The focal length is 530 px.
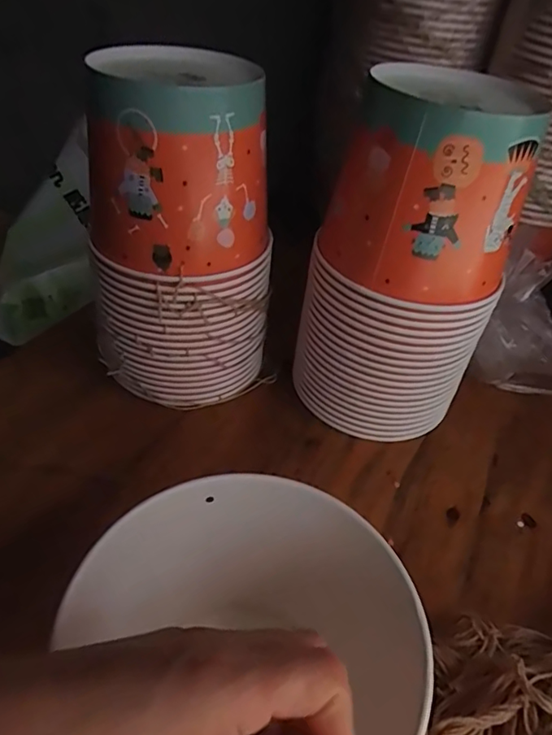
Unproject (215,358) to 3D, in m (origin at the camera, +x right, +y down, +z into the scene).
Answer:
(-0.056, -0.008, 0.487)

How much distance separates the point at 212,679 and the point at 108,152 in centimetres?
34.8

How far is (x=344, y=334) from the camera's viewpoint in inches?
17.97

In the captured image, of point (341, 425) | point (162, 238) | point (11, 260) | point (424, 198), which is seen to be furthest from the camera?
point (11, 260)

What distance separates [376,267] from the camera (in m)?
0.397

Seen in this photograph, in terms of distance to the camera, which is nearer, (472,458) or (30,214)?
(472,458)

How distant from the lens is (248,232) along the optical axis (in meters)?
0.430

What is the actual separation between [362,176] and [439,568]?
11.92 inches

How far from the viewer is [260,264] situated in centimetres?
46.6

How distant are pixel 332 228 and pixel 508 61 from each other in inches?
11.05

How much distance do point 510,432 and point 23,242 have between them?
2.547 feet

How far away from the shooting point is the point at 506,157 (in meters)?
0.346

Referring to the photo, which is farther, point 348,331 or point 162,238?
point 348,331

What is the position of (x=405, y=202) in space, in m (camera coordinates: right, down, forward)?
(0.088, -0.112, 0.364)

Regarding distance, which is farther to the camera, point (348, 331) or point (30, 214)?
point (30, 214)

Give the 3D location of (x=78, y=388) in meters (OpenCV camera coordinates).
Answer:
(-0.190, 0.020, 0.511)

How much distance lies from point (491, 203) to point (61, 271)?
0.705 m

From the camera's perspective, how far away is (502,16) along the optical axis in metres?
0.536

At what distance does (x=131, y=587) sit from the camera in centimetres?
26.6

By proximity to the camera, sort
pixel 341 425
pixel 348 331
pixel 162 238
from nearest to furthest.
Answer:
pixel 162 238 → pixel 348 331 → pixel 341 425

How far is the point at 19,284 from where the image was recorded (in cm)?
85.7

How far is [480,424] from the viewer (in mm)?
529

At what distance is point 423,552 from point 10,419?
0.380 meters
